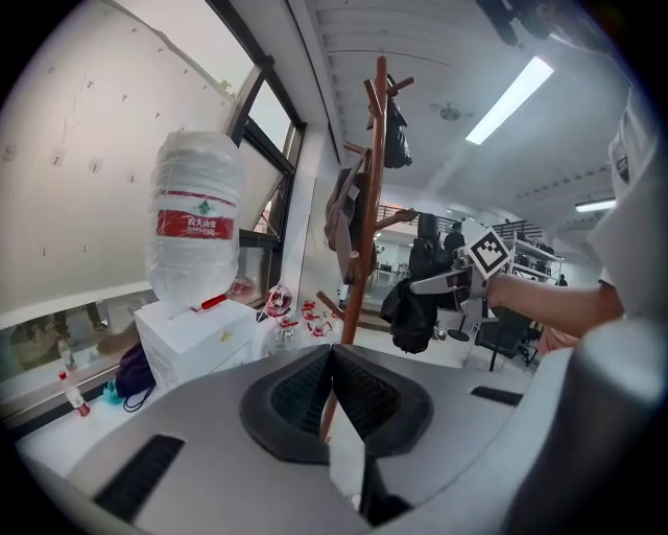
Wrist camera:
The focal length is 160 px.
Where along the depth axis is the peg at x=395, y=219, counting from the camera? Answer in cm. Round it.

About 31 cm from the camera.

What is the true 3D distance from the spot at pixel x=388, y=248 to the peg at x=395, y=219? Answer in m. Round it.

My estimate is 4.09 m.

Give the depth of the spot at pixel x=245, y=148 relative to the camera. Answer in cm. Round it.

The camera is 97 cm from the spot at pixel x=245, y=148.

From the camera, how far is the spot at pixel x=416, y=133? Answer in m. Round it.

About 1.65 m from the camera.

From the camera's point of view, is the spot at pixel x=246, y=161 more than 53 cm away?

Yes.

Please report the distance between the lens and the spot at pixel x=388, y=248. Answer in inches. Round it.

Looks like 163 in.

